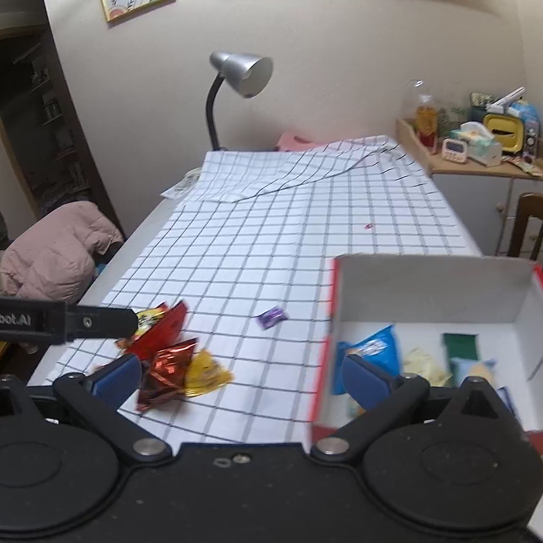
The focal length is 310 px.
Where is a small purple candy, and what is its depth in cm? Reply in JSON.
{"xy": [271, 317], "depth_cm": 44.7}
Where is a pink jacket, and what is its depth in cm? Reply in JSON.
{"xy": [56, 255], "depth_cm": 99.2}
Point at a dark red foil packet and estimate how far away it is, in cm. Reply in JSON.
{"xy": [165, 371], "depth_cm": 36.2}
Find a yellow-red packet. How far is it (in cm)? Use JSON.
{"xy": [159, 323], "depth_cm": 40.3}
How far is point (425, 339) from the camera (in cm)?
35.5
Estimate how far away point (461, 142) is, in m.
0.666
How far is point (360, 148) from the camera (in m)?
0.833
